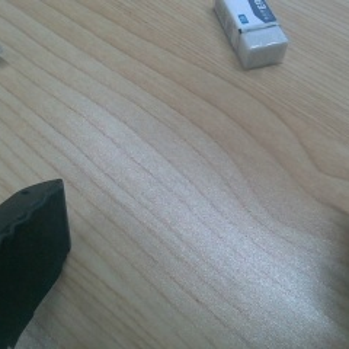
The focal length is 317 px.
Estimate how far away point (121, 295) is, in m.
0.092
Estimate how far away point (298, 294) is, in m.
0.092
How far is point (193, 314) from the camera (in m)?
0.089
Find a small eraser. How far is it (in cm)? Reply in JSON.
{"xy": [253, 28], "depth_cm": 12.7}
